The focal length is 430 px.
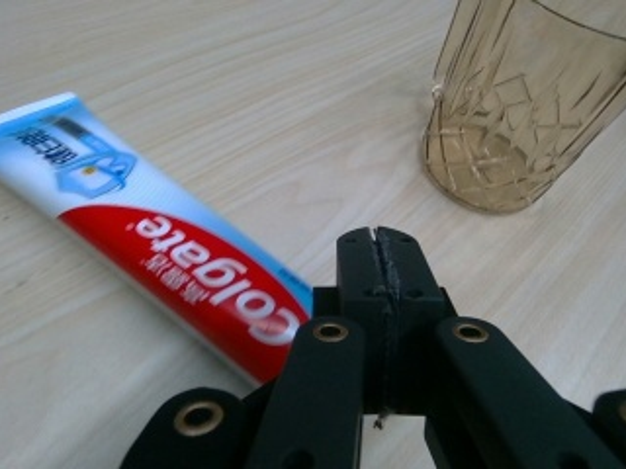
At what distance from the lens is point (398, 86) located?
26.6cm

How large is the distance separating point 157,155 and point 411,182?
0.424 ft

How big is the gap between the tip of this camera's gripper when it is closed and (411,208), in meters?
0.107

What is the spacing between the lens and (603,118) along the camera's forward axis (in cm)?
16.0

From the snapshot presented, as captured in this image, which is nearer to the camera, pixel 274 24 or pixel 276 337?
pixel 276 337

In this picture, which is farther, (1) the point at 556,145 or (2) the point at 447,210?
(2) the point at 447,210

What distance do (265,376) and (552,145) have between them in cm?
14.8

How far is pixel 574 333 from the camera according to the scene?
184 mm

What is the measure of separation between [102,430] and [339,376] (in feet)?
0.394

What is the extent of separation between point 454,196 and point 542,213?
0.170ft

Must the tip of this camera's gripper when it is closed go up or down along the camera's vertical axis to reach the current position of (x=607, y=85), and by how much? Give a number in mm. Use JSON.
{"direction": "up", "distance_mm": 62}

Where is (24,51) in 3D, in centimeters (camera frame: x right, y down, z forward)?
(-15.9, -10.1, 24.3)

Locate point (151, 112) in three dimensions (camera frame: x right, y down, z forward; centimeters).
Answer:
(-8.5, -6.4, 22.8)

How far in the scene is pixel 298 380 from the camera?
6.0 cm

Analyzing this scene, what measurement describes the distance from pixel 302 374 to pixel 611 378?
0.176 metres

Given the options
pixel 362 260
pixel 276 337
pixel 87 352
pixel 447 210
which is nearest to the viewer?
pixel 362 260

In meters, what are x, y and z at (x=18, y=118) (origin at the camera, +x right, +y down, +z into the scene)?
(-0.131, -0.052, 0.196)

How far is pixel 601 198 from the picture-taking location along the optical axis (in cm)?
23.5

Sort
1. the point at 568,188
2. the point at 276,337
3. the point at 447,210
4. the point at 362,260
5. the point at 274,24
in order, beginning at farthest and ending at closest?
the point at 274,24 → the point at 568,188 → the point at 447,210 → the point at 276,337 → the point at 362,260

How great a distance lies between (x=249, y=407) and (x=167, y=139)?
0.186 meters

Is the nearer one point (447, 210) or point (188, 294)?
point (188, 294)

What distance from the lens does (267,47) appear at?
0.272 metres

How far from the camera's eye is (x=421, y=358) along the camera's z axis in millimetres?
79

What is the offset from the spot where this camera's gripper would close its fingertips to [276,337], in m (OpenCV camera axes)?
(-0.027, 0.024, 0.019)

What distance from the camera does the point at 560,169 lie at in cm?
18.8

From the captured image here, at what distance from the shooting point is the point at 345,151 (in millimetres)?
229

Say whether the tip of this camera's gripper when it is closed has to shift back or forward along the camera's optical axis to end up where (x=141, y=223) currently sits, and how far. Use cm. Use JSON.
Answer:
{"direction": "forward", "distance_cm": 4.3}
